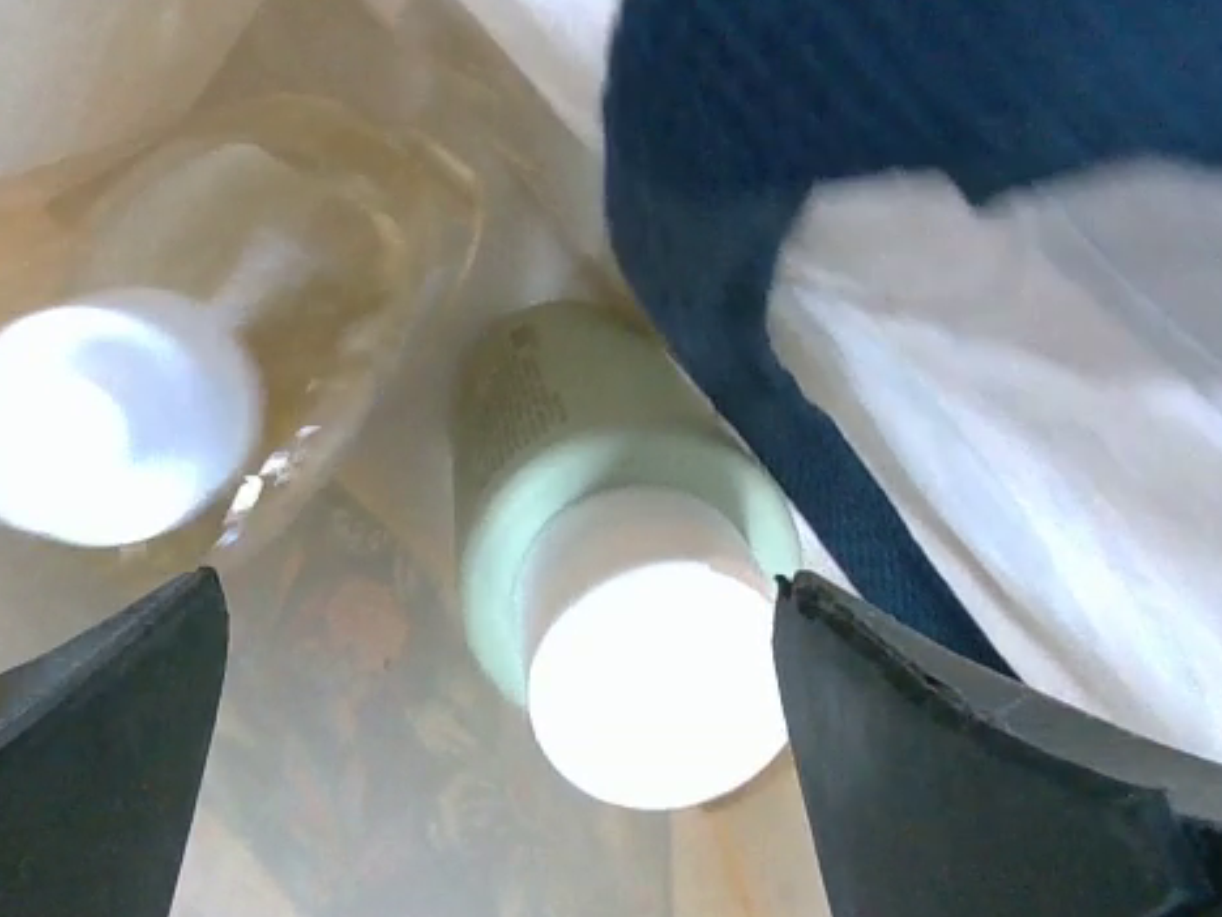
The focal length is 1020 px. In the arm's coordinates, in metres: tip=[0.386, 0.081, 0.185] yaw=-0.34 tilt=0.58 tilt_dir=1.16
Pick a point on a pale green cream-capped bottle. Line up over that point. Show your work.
Pale green cream-capped bottle: at (627, 568)
Where the gripper would land: (485, 501)
Error right in the image ≈ 0.021 m
Error up in the image ≈ 0.000 m
Image right, in the arm's axes = (cos(yaw), sin(yaw)) = (cos(-0.34), sin(-0.34)) = (0.943, -0.333)
Image up, in the arm's axes = (-sin(yaw), cos(yaw)) = (0.333, 0.943)
Move = error right × image right + error up × image up = 0.021 × (0.943, -0.333) + 0.000 × (0.333, 0.943) = (0.020, -0.007) m
Goal = tip + move = (0.386, 0.081) + (0.020, -0.007) = (0.406, 0.074) m
Length of the move = √(0.020² + (-0.007)²) = 0.021 m
Already lined up (within 0.02 m)? 0.021 ≥ 0.02, so no
